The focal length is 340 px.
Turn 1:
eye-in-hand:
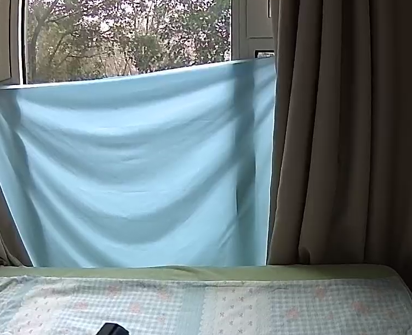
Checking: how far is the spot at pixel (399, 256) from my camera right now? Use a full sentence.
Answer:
From the lens, the spot at pixel (399, 256) is about 95.1 cm away.
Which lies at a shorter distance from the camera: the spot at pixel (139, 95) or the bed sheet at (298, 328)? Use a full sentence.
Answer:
Looking at the spot at pixel (139, 95) and the bed sheet at (298, 328), the camera sits closer to the bed sheet at (298, 328).
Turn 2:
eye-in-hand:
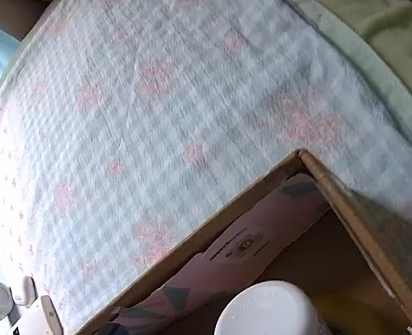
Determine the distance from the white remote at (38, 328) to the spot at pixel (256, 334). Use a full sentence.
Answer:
The spot at pixel (256, 334) lies at a distance from the white remote at (38, 328) of about 36.9 cm.
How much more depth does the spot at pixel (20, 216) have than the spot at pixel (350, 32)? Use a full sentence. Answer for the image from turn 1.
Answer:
Seen from the camera, the spot at pixel (20, 216) lies further off than the spot at pixel (350, 32) by about 51.8 cm.
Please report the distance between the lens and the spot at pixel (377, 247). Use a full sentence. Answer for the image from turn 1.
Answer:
From the lens, the spot at pixel (377, 247) is about 98.1 cm away.
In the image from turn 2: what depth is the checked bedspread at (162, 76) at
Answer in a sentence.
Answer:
The distance from the camera to the checked bedspread at (162, 76) comes out to 32.7 cm.
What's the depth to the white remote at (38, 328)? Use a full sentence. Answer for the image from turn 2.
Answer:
The distance from the camera to the white remote at (38, 328) is 36.8 cm.
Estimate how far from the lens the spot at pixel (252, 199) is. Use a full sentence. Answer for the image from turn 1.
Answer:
The scene depth at the spot at pixel (252, 199) is 119.7 cm.
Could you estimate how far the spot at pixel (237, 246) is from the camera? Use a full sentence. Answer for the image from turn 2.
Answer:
Looking through the camera, the spot at pixel (237, 246) is about 17.3 cm away.
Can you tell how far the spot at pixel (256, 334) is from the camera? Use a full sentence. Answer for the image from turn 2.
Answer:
Seen from the camera, the spot at pixel (256, 334) lies at a depth of 12.7 cm.
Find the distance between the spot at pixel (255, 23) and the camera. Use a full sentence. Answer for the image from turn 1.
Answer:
The z-distance from the camera to the spot at pixel (255, 23) is 104.7 cm.
